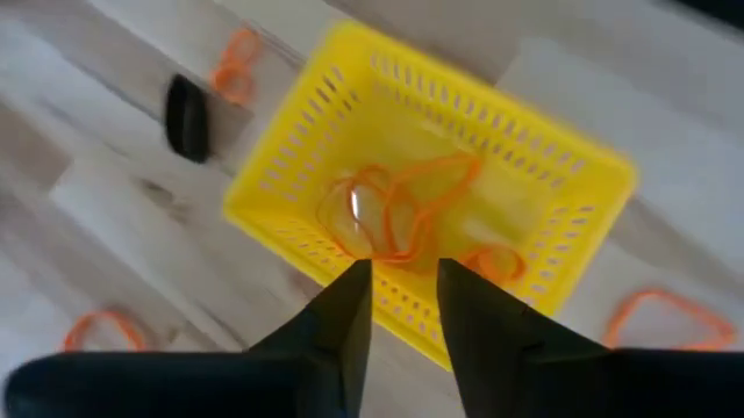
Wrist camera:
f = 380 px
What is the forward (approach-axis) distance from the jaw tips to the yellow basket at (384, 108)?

around 13.7 centimeters

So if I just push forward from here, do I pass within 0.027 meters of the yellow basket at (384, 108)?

no

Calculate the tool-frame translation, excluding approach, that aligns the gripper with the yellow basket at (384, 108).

left: 0.5 centimeters; up: 3.7 centimeters

